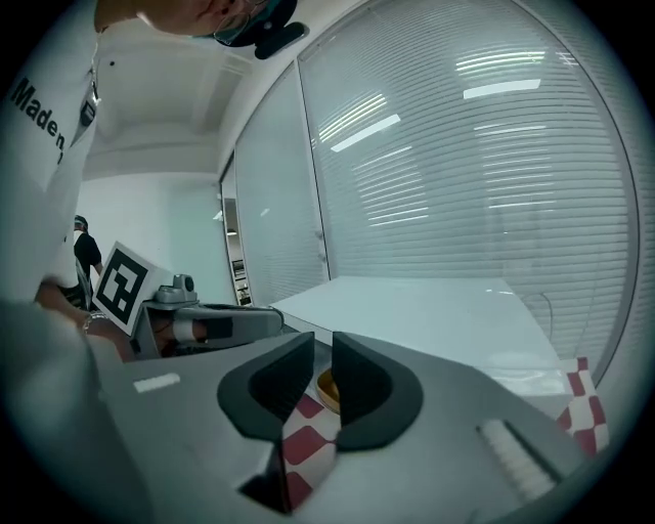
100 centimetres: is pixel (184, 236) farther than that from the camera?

yes

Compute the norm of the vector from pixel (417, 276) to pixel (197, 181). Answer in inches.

Measured point to point, pixel (417, 276) and pixel (197, 181) are 123.5 inches apart.

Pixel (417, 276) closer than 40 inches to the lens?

yes

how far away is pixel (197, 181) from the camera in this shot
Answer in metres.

Pixel (197, 181) appears at a camera distance of 1.933 metres.

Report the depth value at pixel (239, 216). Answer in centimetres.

Seen from the camera, pixel (239, 216) lies at a depth of 149.5 centimetres.

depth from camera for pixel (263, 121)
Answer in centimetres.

Looking through the camera, pixel (263, 121) is about 94.0 centimetres away.

